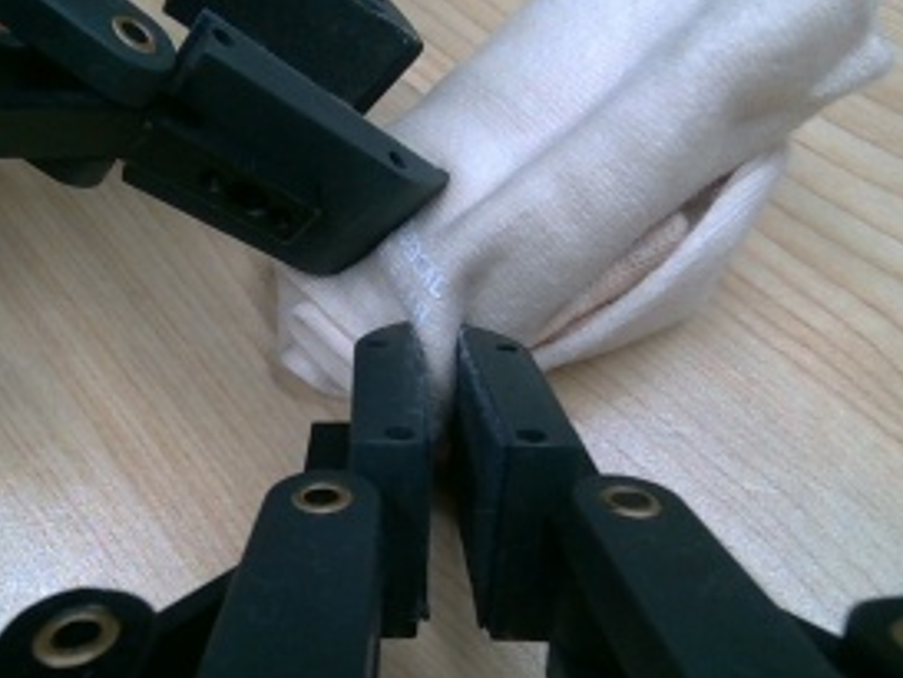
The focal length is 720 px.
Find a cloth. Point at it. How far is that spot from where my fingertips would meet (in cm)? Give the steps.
Where the fingertips would meet: pixel (432, 405), depth: about 11.2 cm
Cloth: pixel (606, 124), depth: about 9.5 cm
Forward = object depth - fingertip depth = 9.5 - 11.2 = -1.7 cm
Right of the fingertips: about 2.2 cm
Down from the fingertips: about -3.8 cm
Total distance = sqrt(forward^2 + right^2 + down^2) = sqrt((-1.7)^2 + 2.2^2 + (-3.8)^2) = 4.7 cm
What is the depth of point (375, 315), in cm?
10.8
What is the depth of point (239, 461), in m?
0.112
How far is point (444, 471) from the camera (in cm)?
9.8
